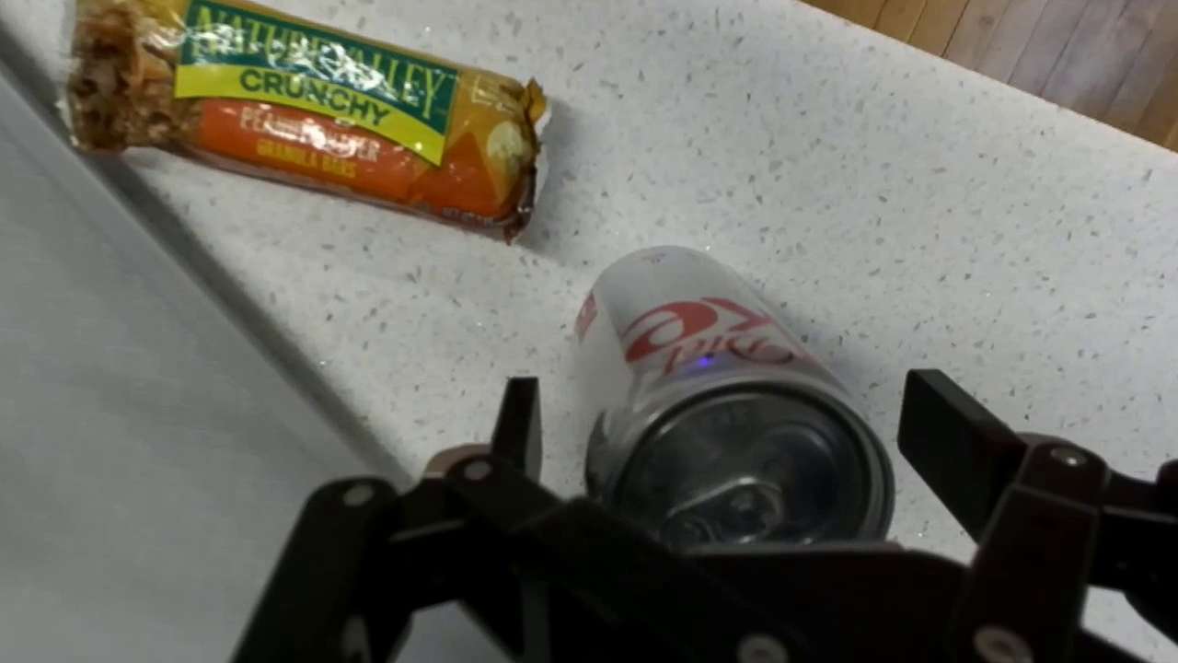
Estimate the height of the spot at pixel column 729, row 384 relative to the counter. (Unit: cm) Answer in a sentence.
The spot at pixel column 729, row 384 is 10.1 cm above the counter.
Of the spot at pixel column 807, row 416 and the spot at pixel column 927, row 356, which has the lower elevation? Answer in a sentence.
The one that's lower is the spot at pixel column 927, row 356.
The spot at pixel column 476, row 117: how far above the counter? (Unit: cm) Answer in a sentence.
The spot at pixel column 476, row 117 is 1.9 cm above the counter.
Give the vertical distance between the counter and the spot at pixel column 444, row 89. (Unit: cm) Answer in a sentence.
Measured up from the counter, the spot at pixel column 444, row 89 is at 1.8 cm.
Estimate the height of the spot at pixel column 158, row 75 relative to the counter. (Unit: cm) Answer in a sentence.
Measured up from the counter, the spot at pixel column 158, row 75 is at 1.8 cm.
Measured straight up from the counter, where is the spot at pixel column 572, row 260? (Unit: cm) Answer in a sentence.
Measured up from the counter, the spot at pixel column 572, row 260 is at 0.0 cm.
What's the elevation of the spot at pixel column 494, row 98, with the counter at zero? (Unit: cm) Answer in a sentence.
Relative to the counter, the height of the spot at pixel column 494, row 98 is 1.7 cm.
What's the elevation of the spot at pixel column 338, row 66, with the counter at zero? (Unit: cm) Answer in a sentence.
Relative to the counter, the height of the spot at pixel column 338, row 66 is 1.8 cm.
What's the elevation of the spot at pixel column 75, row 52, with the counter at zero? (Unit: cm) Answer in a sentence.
The spot at pixel column 75, row 52 is 1.7 cm above the counter.
